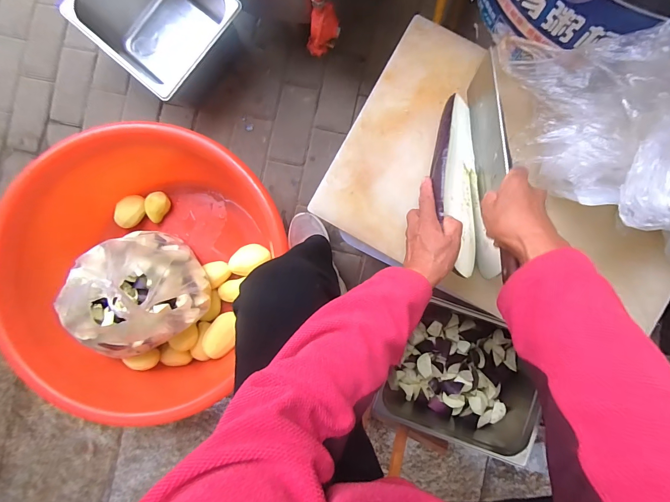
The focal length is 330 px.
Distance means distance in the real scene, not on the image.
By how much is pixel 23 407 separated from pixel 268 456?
0.974 meters

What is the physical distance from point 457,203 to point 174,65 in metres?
0.906

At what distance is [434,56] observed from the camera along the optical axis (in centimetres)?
52.1

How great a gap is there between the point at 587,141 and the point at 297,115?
0.636m

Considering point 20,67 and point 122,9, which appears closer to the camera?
point 122,9

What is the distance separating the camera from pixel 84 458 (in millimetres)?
809

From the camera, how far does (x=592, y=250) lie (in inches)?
19.77

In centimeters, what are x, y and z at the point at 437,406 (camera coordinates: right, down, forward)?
(23.4, 35.5, 73.6)

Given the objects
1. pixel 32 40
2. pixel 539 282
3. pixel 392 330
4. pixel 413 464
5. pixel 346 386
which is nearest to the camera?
pixel 539 282

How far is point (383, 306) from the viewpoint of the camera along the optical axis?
36.4 centimetres

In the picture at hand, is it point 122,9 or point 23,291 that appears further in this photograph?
point 122,9

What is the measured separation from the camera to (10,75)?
36.67 inches

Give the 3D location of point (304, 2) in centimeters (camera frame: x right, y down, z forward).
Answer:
(-6.7, -55.3, 74.5)

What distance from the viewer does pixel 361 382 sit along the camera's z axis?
328 millimetres

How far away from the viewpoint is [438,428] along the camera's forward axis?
733mm

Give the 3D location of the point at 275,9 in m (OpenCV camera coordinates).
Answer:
(-0.136, -0.550, 0.765)

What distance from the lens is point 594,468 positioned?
217 mm

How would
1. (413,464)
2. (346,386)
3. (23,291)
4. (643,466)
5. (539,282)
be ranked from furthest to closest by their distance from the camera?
(413,464) → (23,291) → (346,386) → (539,282) → (643,466)

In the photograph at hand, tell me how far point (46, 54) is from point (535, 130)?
1.209 metres

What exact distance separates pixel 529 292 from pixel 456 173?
0.768 feet

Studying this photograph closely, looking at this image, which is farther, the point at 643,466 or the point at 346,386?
the point at 346,386

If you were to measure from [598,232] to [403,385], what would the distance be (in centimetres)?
49.5

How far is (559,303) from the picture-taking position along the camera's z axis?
0.891 feet
